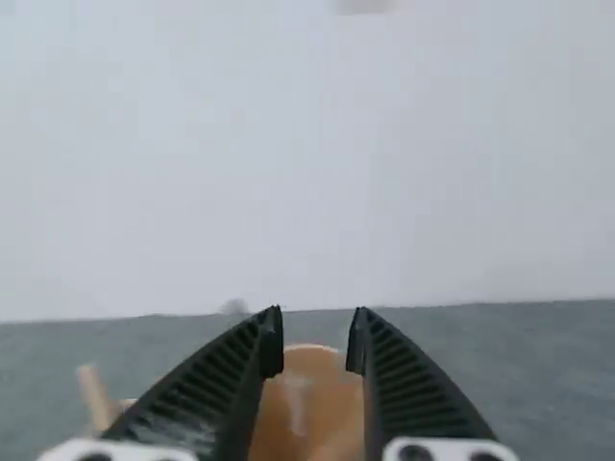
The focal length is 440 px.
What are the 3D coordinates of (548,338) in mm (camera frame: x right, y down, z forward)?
(233, 108, 416)

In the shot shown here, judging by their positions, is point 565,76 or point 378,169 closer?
point 565,76

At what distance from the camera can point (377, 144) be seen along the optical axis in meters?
0.432

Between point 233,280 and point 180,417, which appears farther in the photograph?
point 233,280

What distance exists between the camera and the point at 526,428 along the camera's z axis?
34.2 centimetres

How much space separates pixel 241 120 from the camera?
1.456 feet

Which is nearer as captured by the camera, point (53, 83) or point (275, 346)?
point (275, 346)

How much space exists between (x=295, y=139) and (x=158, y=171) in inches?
6.42

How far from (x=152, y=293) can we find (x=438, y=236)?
37.0 centimetres

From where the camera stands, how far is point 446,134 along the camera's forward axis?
415mm

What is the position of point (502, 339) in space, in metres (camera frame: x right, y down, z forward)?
(0.193, 0.111, 0.424)

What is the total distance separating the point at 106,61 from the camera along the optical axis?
438mm

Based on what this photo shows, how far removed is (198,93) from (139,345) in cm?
30.9

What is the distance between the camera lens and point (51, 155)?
50.1 centimetres

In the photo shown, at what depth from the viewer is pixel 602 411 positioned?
344 mm

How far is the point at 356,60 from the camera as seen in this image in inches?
15.62

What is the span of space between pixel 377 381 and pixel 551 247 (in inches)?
17.24
